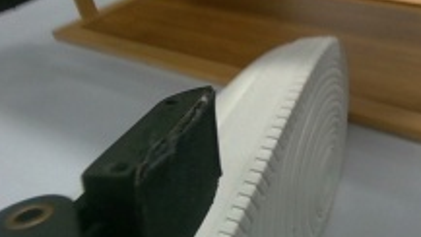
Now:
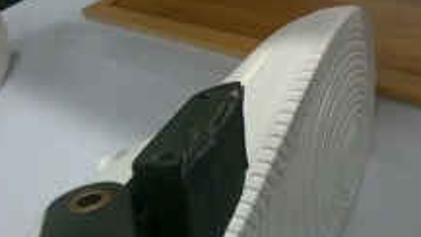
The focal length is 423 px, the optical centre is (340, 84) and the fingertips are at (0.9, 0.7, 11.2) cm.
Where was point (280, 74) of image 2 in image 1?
[269, 94]
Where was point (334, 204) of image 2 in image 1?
[311, 219]
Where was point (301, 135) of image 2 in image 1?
[287, 149]
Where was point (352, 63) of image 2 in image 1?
[330, 88]
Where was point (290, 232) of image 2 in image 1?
out of view
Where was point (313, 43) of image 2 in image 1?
[298, 68]
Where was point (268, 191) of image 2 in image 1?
[258, 198]
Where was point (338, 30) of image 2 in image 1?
[320, 57]
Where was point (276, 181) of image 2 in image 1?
[265, 190]
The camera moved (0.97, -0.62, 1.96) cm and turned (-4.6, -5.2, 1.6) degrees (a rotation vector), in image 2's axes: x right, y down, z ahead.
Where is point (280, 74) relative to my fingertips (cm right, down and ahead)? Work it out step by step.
In image 1: (269, 94)
Lens distortion: small
Corrected for the turn = (269, 94) rotated by (4.6, 5.2, -1.6) degrees = (308, 61)
Shift in x = 308 - 280 = 28 px
Pixels from centre = 308 - 340 = -32 px
Depth = (focal length × move right - pixels from centre × move ahead) / shift = (423 × 0.97 - (-32) × 1.96) / 28 = (410.31 - (-62.72)) / 28 = 473.03 / 28 = 16.9 cm
Right of the camera = (x - centre x) × depth / focal length = (280 - 340) × 16.9 / 423 = -2.4 cm
Down from the camera = (y - centre y) × depth / focal length = (74 - 84) × 16.9 / 423 = -0.4 cm
Offset = (right, down, depth) - fingertips = (-2.4, -0.4, 16.9) - (0.9, 0.7, 11.2) = (-3.3, -1.1, 5.7) cm
Would closing now pinch that exact spot? no
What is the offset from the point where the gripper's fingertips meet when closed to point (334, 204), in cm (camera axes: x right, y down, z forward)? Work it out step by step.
In image 1: (311, 219)
Lens distortion: small
Corrected for the turn = (311, 219) rotated by (4.6, 5.2, -1.6) degrees = (353, 182)
Shift in y = 182 - 204 = -22 px
Pixels from centre = 182 - 84 = 98 px
Depth = (focal length × move down - pixels from centre × move ahead) / shift = (423 × (-0.62) - 98 × 1.96) / (-22) = (-262.26 - 192.08) / (-22) = -454.34 / (-22) = 20.7 cm
Right of the camera = (x - centre x) × depth / focal length = (334 - 340) × 20.7 / 423 = -0.3 cm
Down from the camera = (y - centre y) × depth / focal length = (204 - 84) × 20.7 / 423 = 5.9 cm
Offset = (right, down, depth) - fingertips = (-0.3, 5.9, 20.7) - (0.9, 0.7, 11.2) = (-1.2, 5.2, 9.5) cm
Would closing now pinch that exact spot? no
